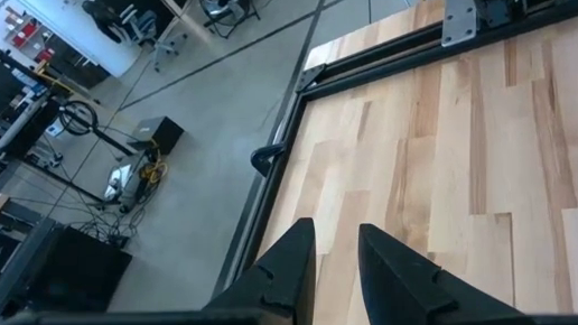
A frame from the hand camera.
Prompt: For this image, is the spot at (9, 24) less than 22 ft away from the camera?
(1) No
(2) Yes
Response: 2

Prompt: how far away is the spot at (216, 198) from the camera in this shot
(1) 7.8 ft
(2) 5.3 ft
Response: 1

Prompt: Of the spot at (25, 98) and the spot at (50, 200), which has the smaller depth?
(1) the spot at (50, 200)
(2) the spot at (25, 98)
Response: 2

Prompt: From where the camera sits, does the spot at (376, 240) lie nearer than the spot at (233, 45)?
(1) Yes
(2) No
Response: 1

